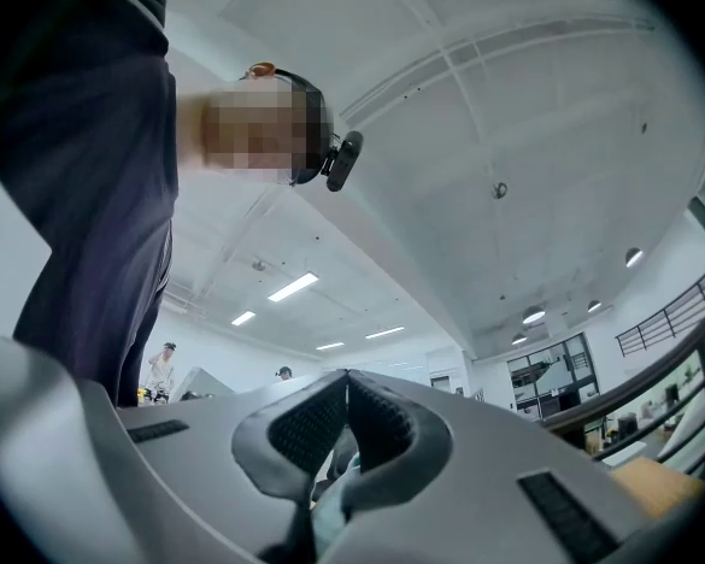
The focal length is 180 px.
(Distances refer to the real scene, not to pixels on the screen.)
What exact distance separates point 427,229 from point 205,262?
4388 mm

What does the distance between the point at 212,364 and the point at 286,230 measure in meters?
4.873

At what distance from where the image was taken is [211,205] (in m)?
2.198

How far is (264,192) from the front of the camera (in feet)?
7.079

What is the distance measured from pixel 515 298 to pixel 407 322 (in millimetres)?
3383

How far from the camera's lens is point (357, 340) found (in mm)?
6394

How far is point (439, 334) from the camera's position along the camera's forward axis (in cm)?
497.7

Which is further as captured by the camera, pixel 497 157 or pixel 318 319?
pixel 318 319

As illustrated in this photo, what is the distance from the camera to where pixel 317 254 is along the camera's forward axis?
3.512 metres

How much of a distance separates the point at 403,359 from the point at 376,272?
2.961 m

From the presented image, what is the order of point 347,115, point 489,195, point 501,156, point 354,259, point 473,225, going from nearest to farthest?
point 347,115 → point 501,156 → point 489,195 → point 473,225 → point 354,259

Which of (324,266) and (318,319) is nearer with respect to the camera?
(324,266)

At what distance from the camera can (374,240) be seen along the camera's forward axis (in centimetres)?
121.9

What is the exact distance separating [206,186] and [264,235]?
4.183 feet

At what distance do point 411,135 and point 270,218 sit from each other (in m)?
2.372

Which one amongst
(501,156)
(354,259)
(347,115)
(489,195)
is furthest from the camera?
(354,259)

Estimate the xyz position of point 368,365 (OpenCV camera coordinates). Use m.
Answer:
(0.515, 2.739, 5.613)

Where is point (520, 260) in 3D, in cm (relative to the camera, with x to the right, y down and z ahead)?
(374.0, -47.4, 321.1)

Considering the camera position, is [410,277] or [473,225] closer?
[410,277]

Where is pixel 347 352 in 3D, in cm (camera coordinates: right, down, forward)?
(-17.2, 254.6, 629.8)

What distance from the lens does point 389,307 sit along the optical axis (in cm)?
520.7

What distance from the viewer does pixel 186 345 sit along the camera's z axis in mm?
4114

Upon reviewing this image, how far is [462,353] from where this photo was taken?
14.097 feet
